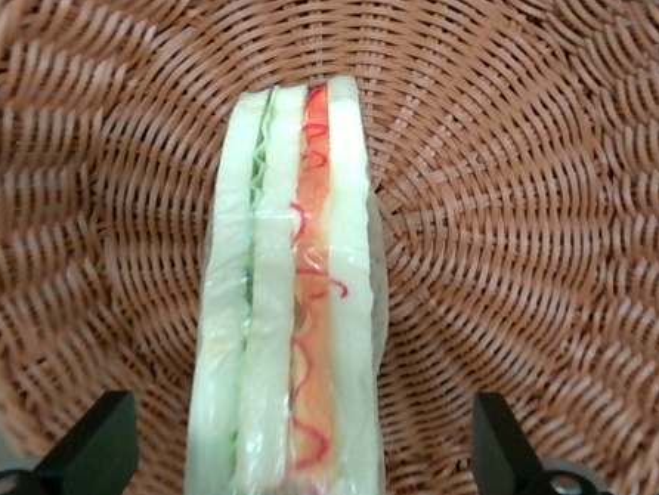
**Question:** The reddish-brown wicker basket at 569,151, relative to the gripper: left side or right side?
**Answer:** Right.

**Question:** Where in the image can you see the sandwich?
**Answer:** 288,328

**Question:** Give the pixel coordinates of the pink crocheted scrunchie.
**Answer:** Not in frame.

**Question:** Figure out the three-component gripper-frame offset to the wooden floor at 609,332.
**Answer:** Can't see any wooden floor.

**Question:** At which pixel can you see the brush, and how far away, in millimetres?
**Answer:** Not visible.

